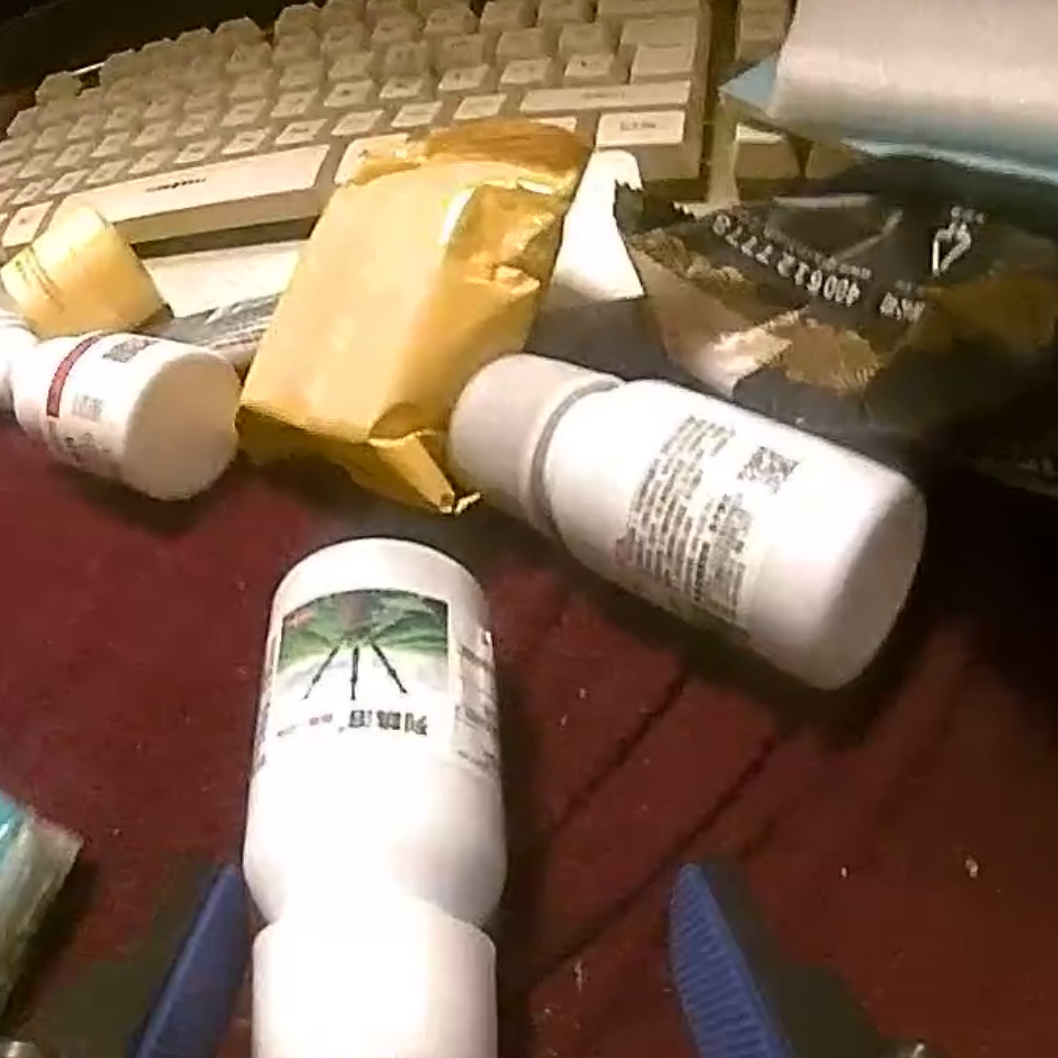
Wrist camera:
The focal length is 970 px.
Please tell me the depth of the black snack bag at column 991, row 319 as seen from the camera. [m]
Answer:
0.093 m.
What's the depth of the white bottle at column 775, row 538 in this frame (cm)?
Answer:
That's 12.3 cm.
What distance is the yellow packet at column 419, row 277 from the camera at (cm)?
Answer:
Roughly 16.4 cm from the viewpoint.
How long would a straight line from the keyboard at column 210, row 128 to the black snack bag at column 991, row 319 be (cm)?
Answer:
Around 26.9 cm, point to point.
